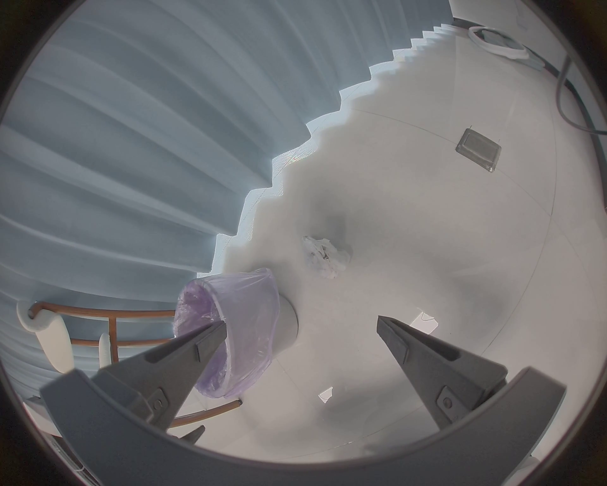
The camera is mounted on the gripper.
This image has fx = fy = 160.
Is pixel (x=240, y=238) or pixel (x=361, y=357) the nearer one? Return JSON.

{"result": "pixel (x=361, y=357)"}

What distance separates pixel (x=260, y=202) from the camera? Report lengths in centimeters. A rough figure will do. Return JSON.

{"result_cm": 62}

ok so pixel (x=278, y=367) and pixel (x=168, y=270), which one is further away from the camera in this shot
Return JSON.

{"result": "pixel (x=168, y=270)"}

